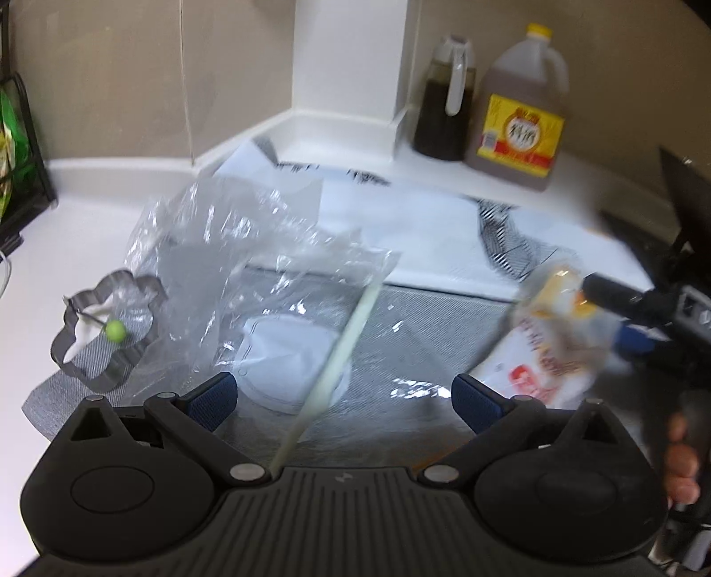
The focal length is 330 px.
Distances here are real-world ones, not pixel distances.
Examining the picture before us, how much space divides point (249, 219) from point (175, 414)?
0.130 metres

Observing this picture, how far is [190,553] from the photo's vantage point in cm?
3.5

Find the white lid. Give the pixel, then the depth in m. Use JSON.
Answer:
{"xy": [289, 355], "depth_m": 0.188}

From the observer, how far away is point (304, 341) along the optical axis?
0.644ft

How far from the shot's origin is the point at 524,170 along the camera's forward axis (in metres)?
0.416

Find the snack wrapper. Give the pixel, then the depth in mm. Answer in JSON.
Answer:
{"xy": [551, 337], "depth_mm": 195}

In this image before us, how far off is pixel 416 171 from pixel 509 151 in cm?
15.0

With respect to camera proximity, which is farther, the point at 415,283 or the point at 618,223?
the point at 618,223

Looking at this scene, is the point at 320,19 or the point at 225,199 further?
the point at 320,19

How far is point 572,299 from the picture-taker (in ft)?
0.701

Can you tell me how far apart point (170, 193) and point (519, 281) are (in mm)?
336

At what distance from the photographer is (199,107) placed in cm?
24.9

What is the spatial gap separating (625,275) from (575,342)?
6.43 inches

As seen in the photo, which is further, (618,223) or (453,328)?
(618,223)

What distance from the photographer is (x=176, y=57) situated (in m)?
0.199

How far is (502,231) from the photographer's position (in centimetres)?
29.5

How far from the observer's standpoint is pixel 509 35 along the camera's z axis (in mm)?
360

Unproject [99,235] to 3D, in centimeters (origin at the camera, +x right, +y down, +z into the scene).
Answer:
(-26.7, -6.8, 28.0)

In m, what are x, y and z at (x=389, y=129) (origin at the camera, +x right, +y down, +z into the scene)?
(0.059, -0.231, 0.412)
